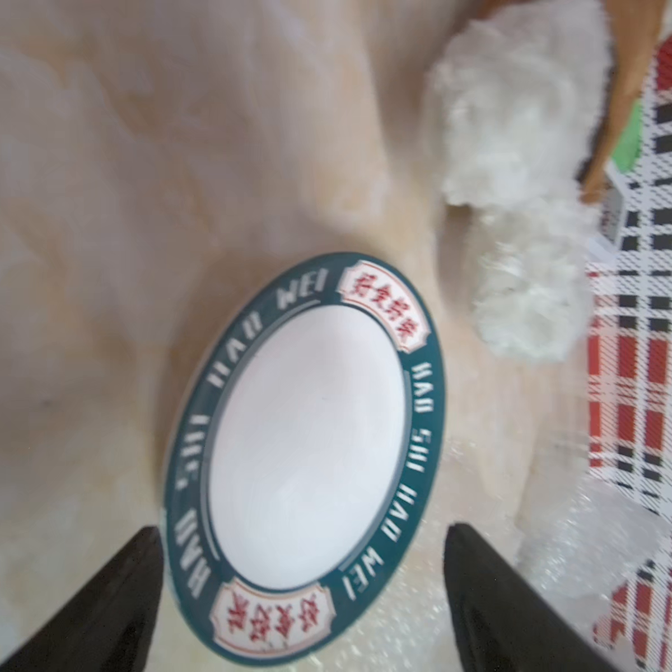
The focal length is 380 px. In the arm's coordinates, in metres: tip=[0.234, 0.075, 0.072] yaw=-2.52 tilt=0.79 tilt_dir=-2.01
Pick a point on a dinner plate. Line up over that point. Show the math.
Dinner plate: pixel (304, 459)
Where the gripper would land: (192, 460)
Offset right in the picture ~ 0.061 m
Offset up in the picture ~ -0.019 m
Picture right, in the arm's axes = (cos(yaw), sin(yaw)) = (cos(-2.52), sin(-2.52)) = (-0.813, -0.582)
Picture up, in the arm's axes = (-sin(yaw), cos(yaw)) = (0.582, -0.813)
Move = offset right * picture right + offset up * picture up = 0.061 * (-0.813, -0.582) + (-0.019) * (0.582, -0.813) = (-0.061, -0.020) m
Target = tip + move = (0.234, 0.075) + (-0.061, -0.020) = (0.173, 0.055) m
Distance to move = sqrt((-0.061)**2 + (-0.020)**2) = 0.064 m
Lined up before moving (within 0.02 m)? 0.064 >= 0.02, so no
